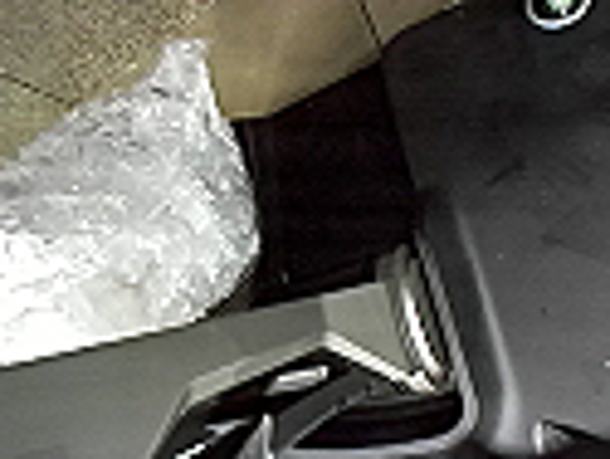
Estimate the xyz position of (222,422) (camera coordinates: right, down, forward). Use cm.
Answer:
(-4.2, 10.0, 23.2)

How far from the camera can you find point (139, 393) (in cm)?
16.6

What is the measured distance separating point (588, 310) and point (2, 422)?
0.381 meters

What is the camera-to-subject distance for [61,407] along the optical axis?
144 millimetres

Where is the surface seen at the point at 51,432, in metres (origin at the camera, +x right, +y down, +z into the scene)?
(-0.075, 0.061, 0.139)

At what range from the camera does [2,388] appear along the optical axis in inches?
5.20

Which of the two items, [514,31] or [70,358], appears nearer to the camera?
[70,358]

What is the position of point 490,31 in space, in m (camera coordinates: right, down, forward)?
(0.180, -0.193, 0.414)

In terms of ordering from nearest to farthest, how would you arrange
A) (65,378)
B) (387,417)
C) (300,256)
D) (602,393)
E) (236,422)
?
(65,378) → (236,422) → (602,393) → (387,417) → (300,256)

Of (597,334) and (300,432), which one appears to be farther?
(597,334)

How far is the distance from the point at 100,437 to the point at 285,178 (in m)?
0.406

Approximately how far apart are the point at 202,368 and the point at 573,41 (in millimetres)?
405

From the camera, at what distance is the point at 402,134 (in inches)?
17.68

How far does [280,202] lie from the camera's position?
1.741 ft

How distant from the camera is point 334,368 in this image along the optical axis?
309mm

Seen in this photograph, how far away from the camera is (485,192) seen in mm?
395

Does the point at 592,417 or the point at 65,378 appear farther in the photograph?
the point at 592,417

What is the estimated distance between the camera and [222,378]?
7.80 inches

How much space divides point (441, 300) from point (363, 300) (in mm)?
93

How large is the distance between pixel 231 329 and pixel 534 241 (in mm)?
284

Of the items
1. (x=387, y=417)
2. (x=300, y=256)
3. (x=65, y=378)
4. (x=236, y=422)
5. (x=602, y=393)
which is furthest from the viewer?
(x=300, y=256)

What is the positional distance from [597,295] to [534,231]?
0.234 ft

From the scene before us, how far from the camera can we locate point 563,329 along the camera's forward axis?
0.350 metres
